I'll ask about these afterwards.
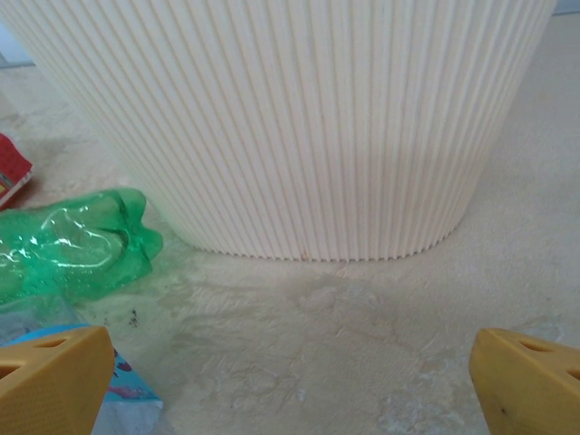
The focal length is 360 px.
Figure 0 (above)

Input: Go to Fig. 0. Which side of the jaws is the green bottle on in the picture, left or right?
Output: Left.
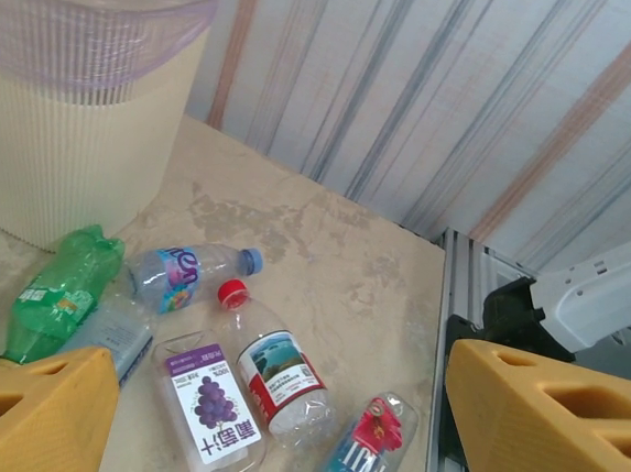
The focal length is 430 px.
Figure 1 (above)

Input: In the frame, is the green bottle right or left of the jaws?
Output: Left.
